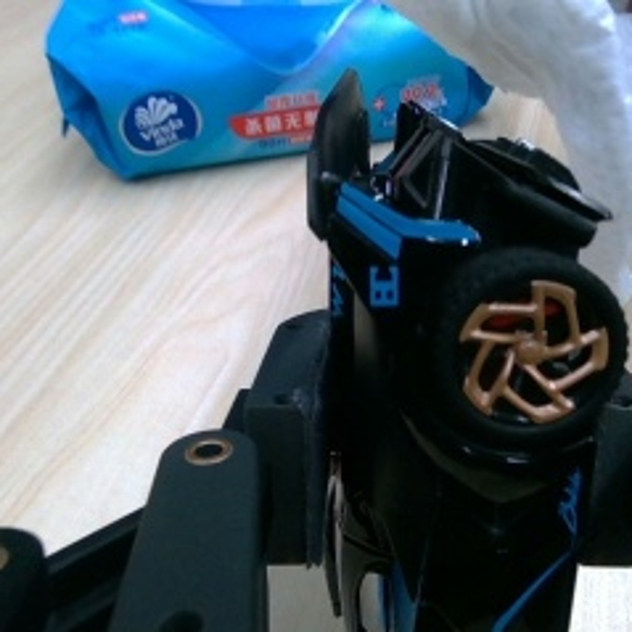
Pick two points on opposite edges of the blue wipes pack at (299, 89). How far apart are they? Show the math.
Physical size ≈ 21.0 cm
Edge pixels: (56, 89), (490, 89)
Apparent size = 490 − 56 = 434 px
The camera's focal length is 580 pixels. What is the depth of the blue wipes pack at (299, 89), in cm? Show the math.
Distance from the camera = focal length × physical size / apparent size = 580 × 21.0 / 434 = 28.1 cm
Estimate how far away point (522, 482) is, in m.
0.07
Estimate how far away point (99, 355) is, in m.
0.22
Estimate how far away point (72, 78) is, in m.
0.25
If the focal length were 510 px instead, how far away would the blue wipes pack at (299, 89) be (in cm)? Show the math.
Distance from the camera = focal length × physical size / apparent size = 510 × 21.0 / 434 = 24.7 cm
